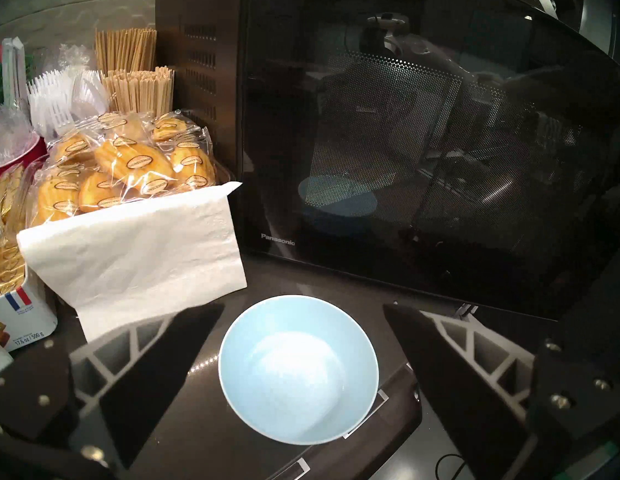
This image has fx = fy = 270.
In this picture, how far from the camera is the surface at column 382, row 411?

I'd estimate 97.3cm.

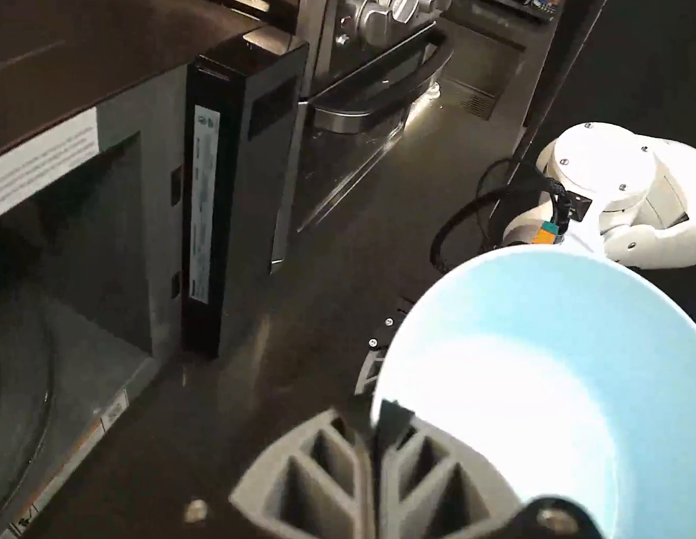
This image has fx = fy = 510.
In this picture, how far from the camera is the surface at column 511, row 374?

I'd estimate 16.2cm.

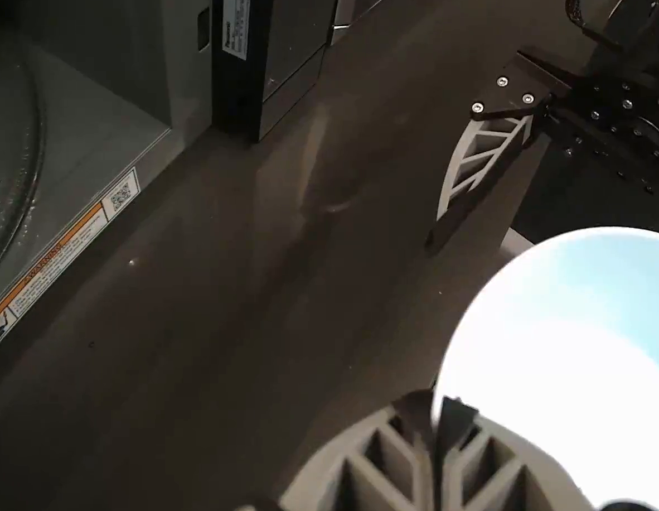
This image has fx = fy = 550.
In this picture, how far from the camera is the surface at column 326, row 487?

I'd estimate 8.3cm.

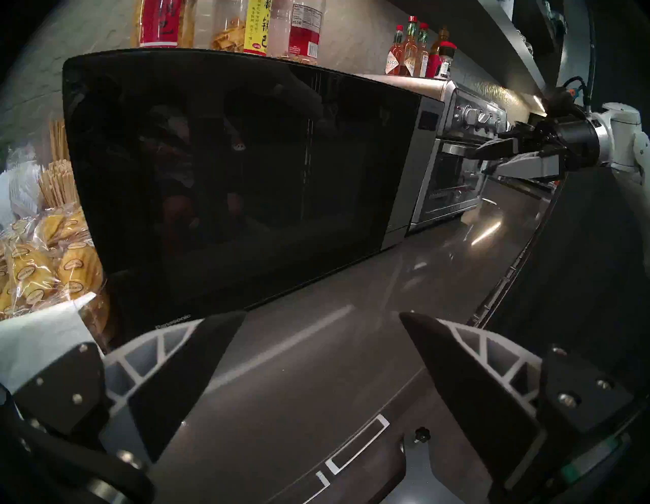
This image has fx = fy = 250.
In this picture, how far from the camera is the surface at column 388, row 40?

I'd estimate 70.9cm.

